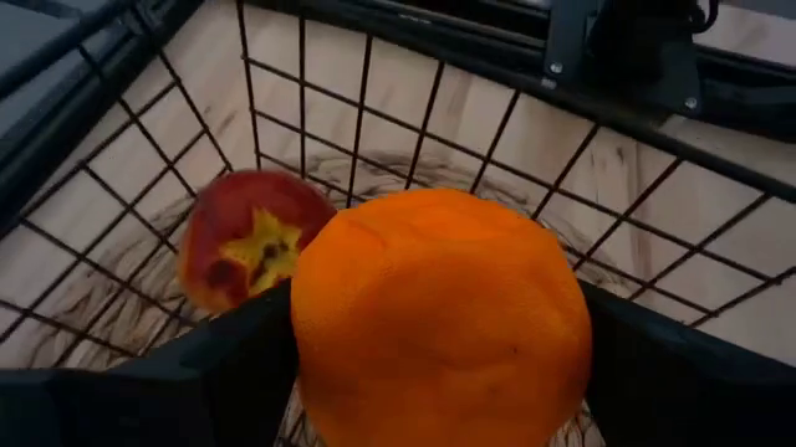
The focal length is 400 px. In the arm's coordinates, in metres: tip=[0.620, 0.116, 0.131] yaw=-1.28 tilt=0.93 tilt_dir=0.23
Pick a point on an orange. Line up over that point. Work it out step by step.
Orange: at (443, 328)
Spot straight below the gripper: (438, 297)
Gap right in the picture ≈ -0.003 m
Gap up in the picture ≈ -0.016 m
Picture right, in the arm's axes = (cos(yaw), sin(yaw)) = (cos(-1.28), sin(-1.28)) = (0.287, -0.958)
Picture up, in the arm's axes = (-sin(yaw), cos(yaw)) = (0.958, 0.287)
Move = gap right × picture right + gap up × picture up = -0.003 × (0.287, -0.958) + (-0.016) × (0.958, 0.287) = (-0.016, -0.002) m
Target = tip + move = (0.620, 0.116) + (-0.016, -0.002) = (0.604, 0.114) m
Distance to move = √((-0.016)² + (-0.002)²) = 0.016 m
Lined up to begin with (within 0.02 m)? 0.016 < 0.02, so yes
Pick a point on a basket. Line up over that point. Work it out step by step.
Basket: at (667, 210)
Spot straight below the gripper: (438, 297)
Gap right in the picture ≈ 0.187 m
Gap up in the picture ≈ 0.119 m
Picture right, in the arm's axes = (cos(yaw), sin(yaw)) = (cos(-1.28), sin(-1.28)) = (0.287, -0.958)
Picture up, in the arm's axes = (-sin(yaw), cos(yaw)) = (0.958, 0.287)
Move = gap right × picture right + gap up × picture up = 0.187 × (0.287, -0.958) + 0.119 × (0.958, 0.287) = (0.168, -0.145) m
Target = tip + move = (0.620, 0.116) + (0.168, -0.145) = (0.788, -0.029) m
Distance to move = √(0.168² + (-0.145)²) = 0.222 m
Lined up to begin with (within 0.02 m)? 0.222 ≥ 0.02, so no
